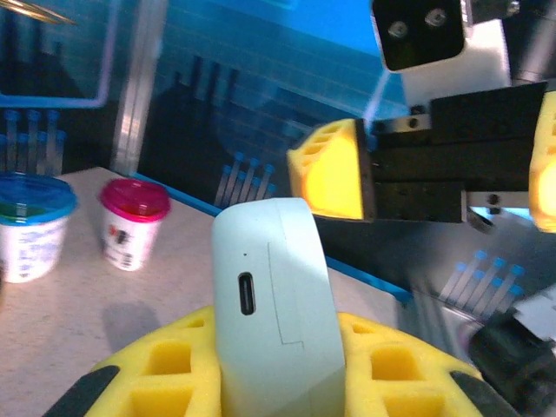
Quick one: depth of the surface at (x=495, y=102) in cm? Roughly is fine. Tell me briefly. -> The surface at (x=495, y=102) has a depth from the camera of 16 cm.
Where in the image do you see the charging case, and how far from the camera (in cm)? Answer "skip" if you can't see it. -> (x=274, y=295), 7 cm
